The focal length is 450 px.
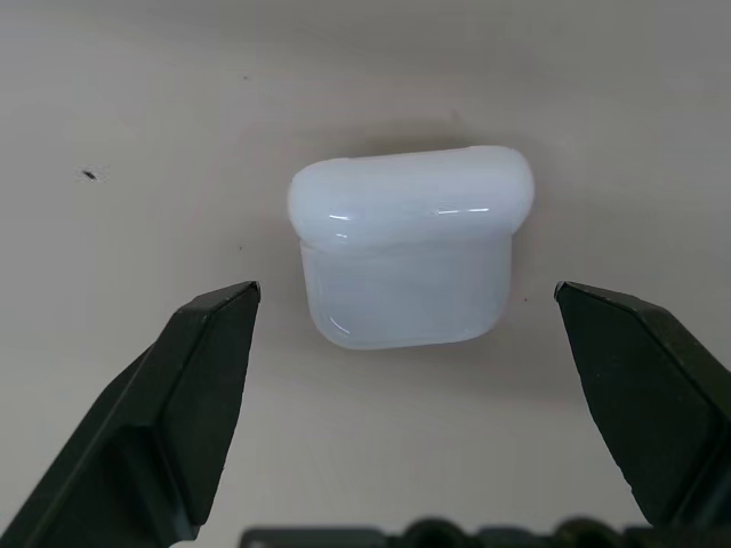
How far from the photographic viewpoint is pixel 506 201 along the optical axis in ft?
0.30

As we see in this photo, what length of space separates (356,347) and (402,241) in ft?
0.10

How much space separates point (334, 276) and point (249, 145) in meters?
0.04

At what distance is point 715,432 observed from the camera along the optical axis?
0.06 m

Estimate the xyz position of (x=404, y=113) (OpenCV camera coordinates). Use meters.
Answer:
(0.010, -0.039, 0.108)

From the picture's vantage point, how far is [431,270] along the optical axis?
0.10 metres

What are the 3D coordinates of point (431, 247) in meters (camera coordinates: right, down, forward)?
(0.015, -0.006, 0.100)

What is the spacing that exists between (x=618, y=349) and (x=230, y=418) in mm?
71

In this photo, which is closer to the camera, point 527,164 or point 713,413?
point 713,413

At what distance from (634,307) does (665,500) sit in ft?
0.10

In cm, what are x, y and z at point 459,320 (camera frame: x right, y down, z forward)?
(2.3, 1.1, 10.9)

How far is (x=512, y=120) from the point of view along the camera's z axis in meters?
0.11

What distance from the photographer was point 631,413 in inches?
3.01

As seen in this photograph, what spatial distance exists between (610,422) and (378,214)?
59mm

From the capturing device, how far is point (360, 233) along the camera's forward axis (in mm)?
93

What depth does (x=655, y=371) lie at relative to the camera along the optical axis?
71mm

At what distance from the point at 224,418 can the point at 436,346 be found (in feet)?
0.19

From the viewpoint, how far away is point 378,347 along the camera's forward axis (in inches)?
4.39

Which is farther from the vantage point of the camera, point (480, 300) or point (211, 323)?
point (480, 300)

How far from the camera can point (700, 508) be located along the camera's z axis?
6.3 cm
